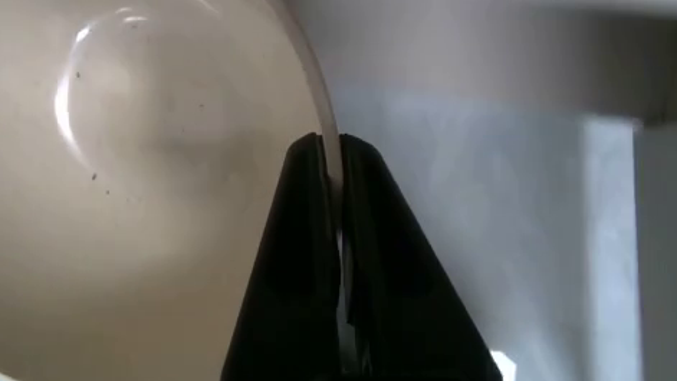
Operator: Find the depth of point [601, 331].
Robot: 61.4 cm
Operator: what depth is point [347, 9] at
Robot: 49.1 cm
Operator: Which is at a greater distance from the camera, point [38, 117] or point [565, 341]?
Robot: point [565, 341]
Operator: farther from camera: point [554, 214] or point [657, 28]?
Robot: point [554, 214]
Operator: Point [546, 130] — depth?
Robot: 61.7 cm
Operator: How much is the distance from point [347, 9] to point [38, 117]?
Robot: 38.4 cm
